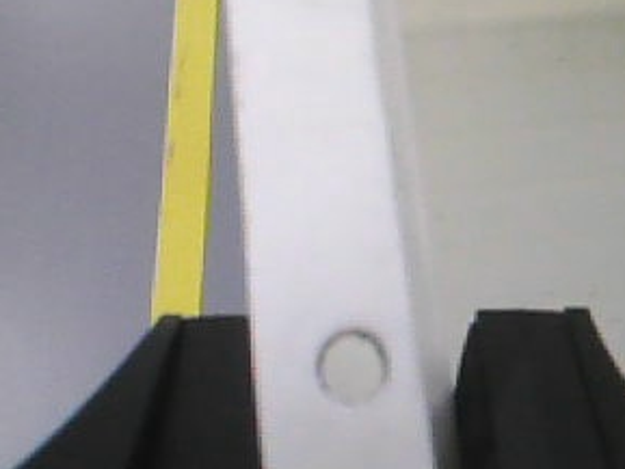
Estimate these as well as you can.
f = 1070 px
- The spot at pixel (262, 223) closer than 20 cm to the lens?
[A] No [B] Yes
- B
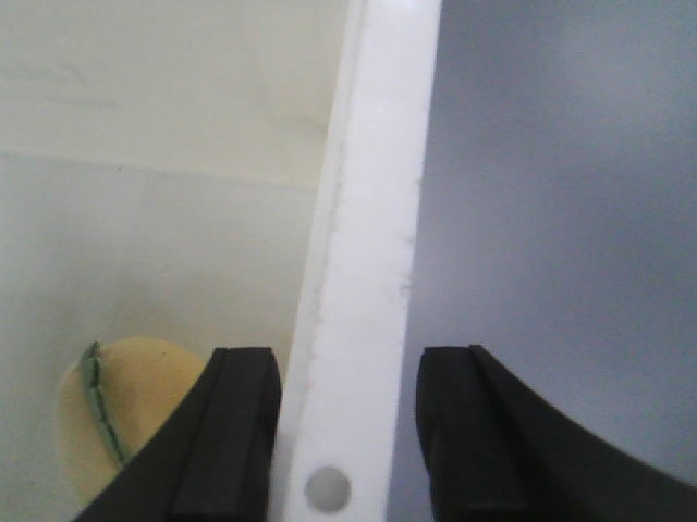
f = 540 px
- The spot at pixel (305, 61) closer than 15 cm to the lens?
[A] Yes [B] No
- B
